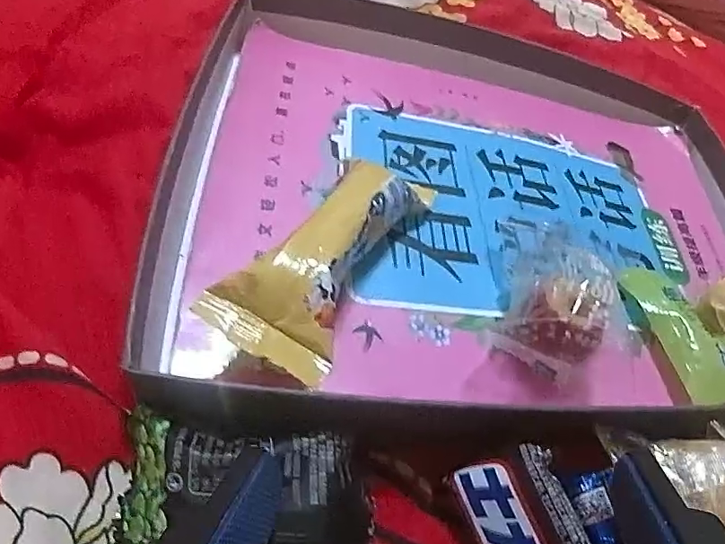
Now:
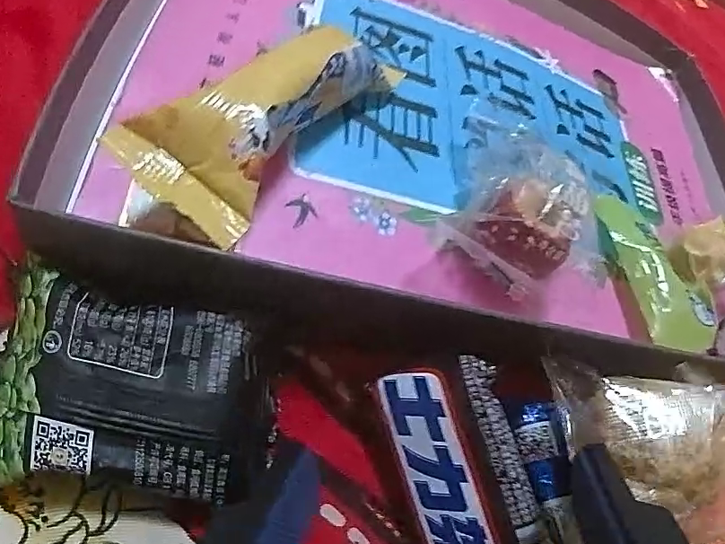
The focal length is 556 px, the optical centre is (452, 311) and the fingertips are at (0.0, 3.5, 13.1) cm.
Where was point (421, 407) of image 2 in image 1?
[492, 492]
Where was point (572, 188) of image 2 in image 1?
[597, 283]
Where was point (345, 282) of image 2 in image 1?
[418, 403]
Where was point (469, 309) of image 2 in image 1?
[523, 407]
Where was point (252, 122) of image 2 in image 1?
[319, 277]
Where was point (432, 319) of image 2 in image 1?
[493, 419]
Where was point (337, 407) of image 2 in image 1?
[422, 500]
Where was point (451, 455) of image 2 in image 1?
[522, 528]
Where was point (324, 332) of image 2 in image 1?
[402, 439]
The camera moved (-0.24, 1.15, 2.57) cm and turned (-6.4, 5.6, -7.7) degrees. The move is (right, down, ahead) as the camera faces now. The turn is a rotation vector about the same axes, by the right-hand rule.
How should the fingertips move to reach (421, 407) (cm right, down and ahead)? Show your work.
Match in image 1: (492, 492)
Lens distortion: too large to triangulate
Depth ~ 12.7 cm
Right of the camera = (x - centre x) * depth / focal length = (421 - 452) * 12.7 / 556 = -0.7 cm
Down from the camera = (y - centre y) * depth / focal length = (407 - 311) * 12.7 / 556 = 2.2 cm
From the fingertips = (right, down, depth) - fingertips = (-0.7, 2.2, 12.7) - (0.0, 3.5, 13.1) = (-0.7, -1.3, -0.4) cm
Between the fingers? maybe
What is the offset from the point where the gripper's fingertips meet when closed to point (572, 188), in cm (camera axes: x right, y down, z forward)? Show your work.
Match in image 1: (597, 283)
Lens distortion: too large to triangulate
Depth ~ 16.3 cm
Right of the camera = (x - centre x) * depth / focal length = (572 - 452) * 16.3 / 556 = 3.5 cm
Down from the camera = (y - centre y) * depth / focal length = (188 - 311) * 16.3 / 556 = -3.6 cm
From the fingertips = (right, down, depth) - fingertips = (3.5, -3.6, 16.3) - (0.0, 3.5, 13.1) = (3.5, -7.1, 3.2) cm
Between the fingers? no
